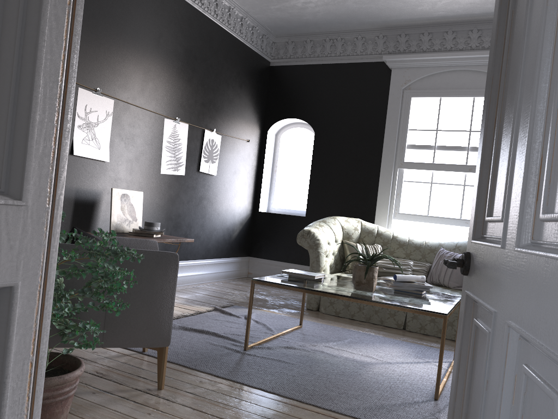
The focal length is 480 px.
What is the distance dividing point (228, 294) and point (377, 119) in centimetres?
334

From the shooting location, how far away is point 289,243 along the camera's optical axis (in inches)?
300

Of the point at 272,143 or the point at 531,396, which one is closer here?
the point at 531,396

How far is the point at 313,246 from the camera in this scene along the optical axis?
5661 mm

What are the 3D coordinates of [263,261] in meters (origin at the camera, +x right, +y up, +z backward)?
(-0.25, -0.68, -7.79)

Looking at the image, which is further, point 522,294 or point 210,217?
point 210,217

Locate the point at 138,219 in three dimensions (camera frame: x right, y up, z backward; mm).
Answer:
(-1479, 1, -5074)

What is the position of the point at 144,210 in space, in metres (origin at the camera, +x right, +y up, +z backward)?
(-1.56, 0.10, -5.59)

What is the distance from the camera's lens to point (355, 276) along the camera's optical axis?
372cm

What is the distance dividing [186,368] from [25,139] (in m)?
2.51

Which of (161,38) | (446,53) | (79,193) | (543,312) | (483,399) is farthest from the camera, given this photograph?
(446,53)

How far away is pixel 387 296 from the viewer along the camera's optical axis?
11.7 feet

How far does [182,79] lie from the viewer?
5.97m

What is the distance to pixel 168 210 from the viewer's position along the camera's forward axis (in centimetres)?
599

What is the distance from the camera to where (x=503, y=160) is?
138 cm

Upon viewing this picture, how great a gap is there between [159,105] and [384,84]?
3318 millimetres

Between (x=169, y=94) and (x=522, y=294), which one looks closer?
(x=522, y=294)

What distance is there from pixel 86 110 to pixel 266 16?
343 cm

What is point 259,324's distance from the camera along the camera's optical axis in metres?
4.62

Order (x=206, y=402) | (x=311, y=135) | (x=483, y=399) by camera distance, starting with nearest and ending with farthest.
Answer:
(x=483, y=399) < (x=206, y=402) < (x=311, y=135)

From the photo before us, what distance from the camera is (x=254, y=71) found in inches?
294

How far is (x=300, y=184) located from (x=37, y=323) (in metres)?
7.02

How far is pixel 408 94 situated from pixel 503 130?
5697mm
